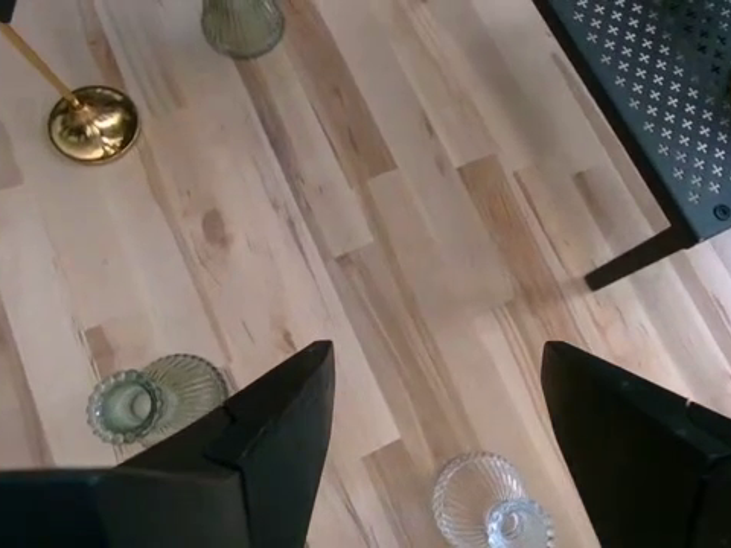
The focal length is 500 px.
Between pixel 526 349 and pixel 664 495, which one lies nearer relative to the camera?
pixel 664 495

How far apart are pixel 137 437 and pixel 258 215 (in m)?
0.189

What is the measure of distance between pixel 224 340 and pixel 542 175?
0.966 feet

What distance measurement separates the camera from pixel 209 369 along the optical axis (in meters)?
0.365

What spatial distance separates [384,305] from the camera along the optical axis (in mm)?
386

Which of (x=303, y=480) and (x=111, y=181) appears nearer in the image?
(x=303, y=480)

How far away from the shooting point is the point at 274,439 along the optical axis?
0.068 metres

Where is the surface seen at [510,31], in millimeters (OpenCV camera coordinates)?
(136, -227, 450)

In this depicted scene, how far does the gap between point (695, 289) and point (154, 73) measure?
492mm

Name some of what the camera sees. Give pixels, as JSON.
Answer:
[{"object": "clear glass holder", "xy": [491, 503]}]

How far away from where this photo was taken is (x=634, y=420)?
0.069m

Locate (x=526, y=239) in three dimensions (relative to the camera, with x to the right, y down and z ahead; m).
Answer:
(0.134, -0.029, 0.403)

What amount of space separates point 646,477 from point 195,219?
14.92 inches

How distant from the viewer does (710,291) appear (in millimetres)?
397

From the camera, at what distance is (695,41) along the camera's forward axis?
0.291 metres

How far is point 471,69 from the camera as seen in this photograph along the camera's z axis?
43.9 cm

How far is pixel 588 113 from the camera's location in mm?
433

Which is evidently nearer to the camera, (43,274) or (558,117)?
(43,274)
